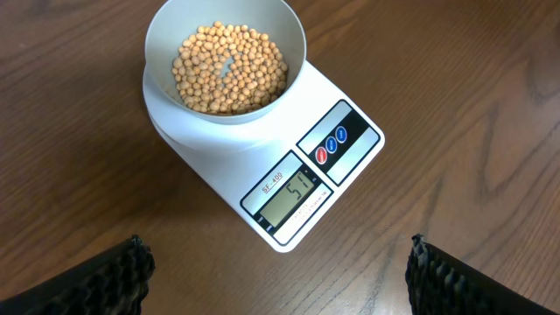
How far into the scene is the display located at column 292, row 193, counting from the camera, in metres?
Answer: It's 0.253 m away.
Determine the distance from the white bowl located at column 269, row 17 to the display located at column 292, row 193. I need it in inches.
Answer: Approximately 6.1 in.
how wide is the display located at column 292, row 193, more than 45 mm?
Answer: nope
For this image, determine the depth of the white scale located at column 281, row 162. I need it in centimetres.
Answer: The camera is 25.7 cm from the white scale located at column 281, row 162.
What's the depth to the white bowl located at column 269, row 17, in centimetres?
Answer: It's roughly 24.2 cm from the lens.
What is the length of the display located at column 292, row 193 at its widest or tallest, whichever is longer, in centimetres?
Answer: Roughly 5.1 cm.
